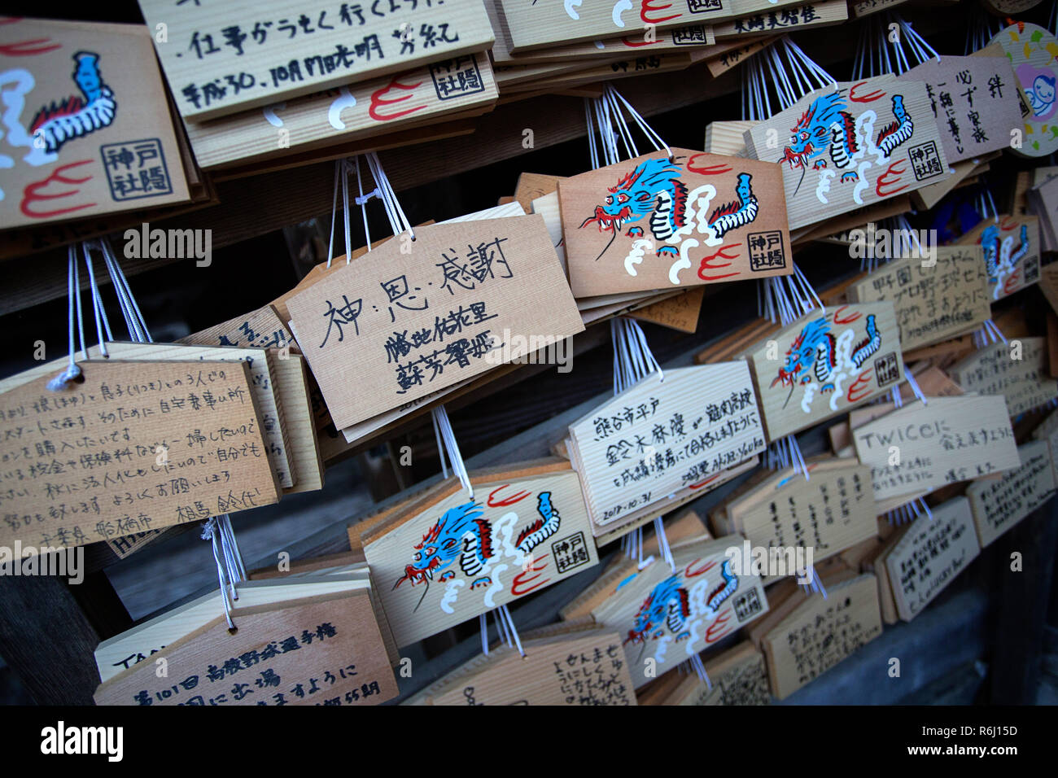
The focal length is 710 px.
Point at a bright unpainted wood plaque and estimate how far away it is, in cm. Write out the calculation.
Pixel: (346, 113)
Endpoints: (194, 150), (492, 77)
Apparent span = √((492 - 194)² + (150 - 77)²) = 307 px
True span ≈ 12.5 cm
Distance = focal length × true span / apparent span = 710 × 12.5 / 307 = 28.9 cm
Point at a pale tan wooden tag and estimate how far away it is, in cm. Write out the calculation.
Pixel: (268, 661)
Endpoints: (99, 686), (381, 644)
Apparent span = √((381 - 99)² + (686 - 644)²) = 285 px
True span ≈ 13.0 cm
Distance = focal length × true span / apparent span = 710 × 13.0 / 285 = 32.4 cm
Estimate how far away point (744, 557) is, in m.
0.479
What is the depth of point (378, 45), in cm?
28.3
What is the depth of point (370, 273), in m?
0.318
